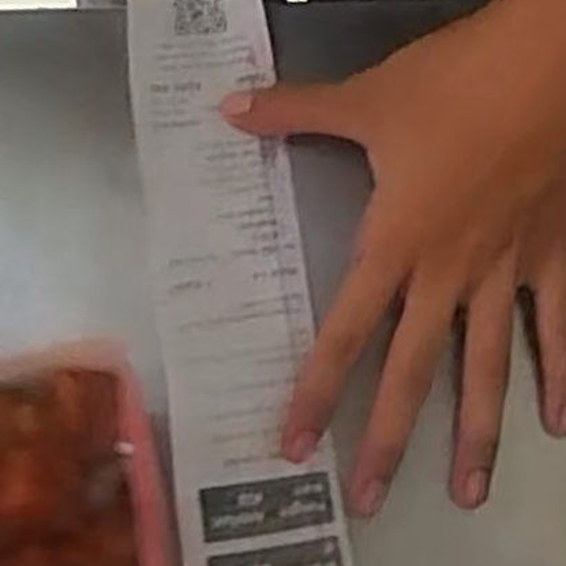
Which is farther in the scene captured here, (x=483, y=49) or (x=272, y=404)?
(x=272, y=404)

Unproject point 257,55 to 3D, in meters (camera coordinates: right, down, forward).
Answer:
(-0.010, -0.087, 0.391)

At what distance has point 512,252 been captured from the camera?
0.34m

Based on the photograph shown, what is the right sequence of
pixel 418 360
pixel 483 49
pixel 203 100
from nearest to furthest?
pixel 483 49, pixel 418 360, pixel 203 100

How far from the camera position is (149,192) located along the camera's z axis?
0.38 m

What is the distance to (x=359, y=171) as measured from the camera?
0.38 metres

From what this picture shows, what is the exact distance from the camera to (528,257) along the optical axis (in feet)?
1.14

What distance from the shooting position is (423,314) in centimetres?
35.3

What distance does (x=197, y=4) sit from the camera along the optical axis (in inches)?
15.63

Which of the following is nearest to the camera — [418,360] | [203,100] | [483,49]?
[483,49]

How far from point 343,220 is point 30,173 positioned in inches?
4.69

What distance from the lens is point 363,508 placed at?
35.6 centimetres

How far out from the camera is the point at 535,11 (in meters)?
0.31

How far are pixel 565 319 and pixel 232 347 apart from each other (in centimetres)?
11.6

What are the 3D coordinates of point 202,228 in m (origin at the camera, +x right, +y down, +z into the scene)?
(-0.030, -0.020, 0.381)

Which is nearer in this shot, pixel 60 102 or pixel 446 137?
pixel 446 137

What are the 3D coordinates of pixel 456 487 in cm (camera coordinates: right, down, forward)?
(5.9, 6.9, 35.8)

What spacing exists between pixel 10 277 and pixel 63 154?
0.05 meters

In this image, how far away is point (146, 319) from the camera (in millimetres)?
368

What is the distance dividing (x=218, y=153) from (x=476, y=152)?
0.10 meters

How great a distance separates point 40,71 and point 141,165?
0.192 ft

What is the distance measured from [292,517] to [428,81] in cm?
15.4
